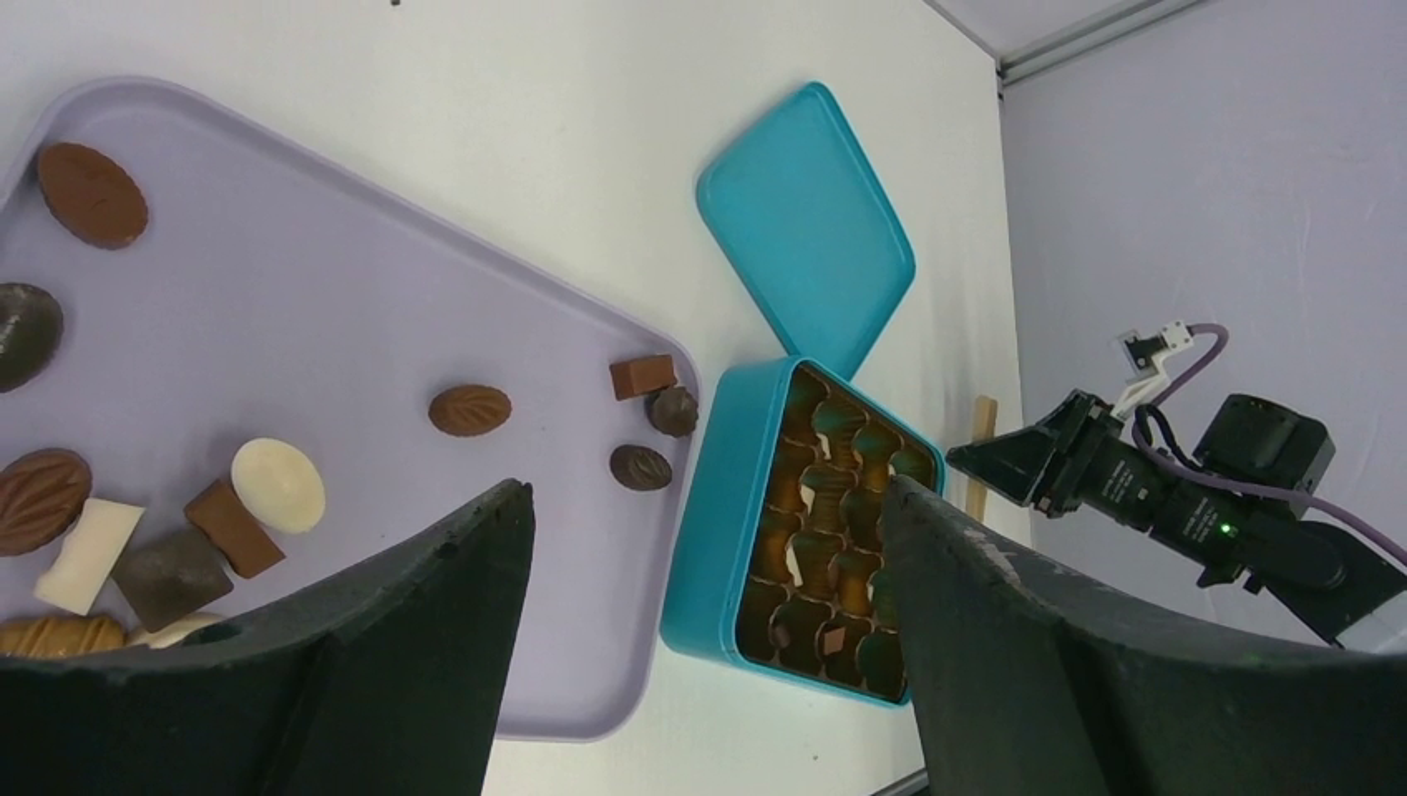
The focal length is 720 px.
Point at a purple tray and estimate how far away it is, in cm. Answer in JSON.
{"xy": [301, 302], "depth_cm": 29.8}
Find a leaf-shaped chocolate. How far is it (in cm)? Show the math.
Pixel: (472, 407)
Endpoints: (428, 411), (510, 411)
Size in the image = 510 - 428 = 82 px
Actual size ≈ 3.6 cm
Depth = focal length * actual size / size in the image = 720 * 3.6 / 82 = 31.6 cm
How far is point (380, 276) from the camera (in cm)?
32.1
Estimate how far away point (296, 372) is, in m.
0.294
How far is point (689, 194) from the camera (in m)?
0.458
